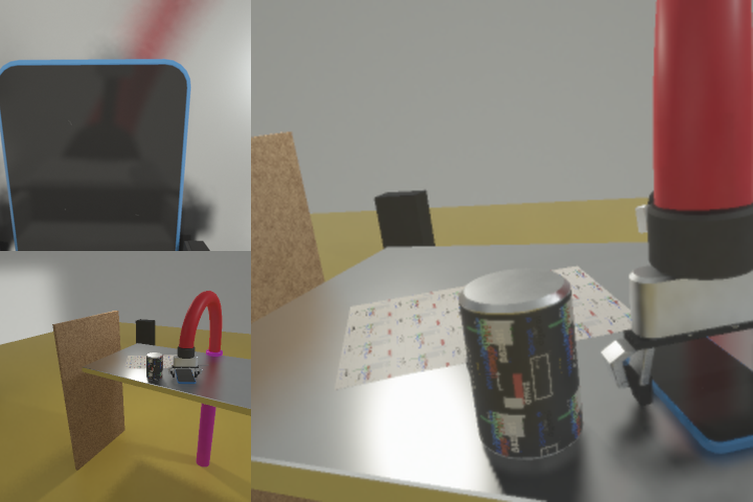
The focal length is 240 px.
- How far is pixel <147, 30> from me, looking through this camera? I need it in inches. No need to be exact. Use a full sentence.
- Relative to the camera, pixel <147, 30> sits at a depth of 4in.
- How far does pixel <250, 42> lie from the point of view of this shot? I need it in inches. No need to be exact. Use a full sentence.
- The camera depth at pixel <250, 42> is 4in.
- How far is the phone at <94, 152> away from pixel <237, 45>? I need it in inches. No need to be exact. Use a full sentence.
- Going straight from the phone at <94, 152> to pixel <237, 45> covers 3in.
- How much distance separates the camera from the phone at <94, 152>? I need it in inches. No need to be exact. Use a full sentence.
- The distance between the camera and the phone at <94, 152> comes out to 4in.
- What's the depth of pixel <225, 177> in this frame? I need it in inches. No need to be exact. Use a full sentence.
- The camera depth at pixel <225, 177> is 4in.
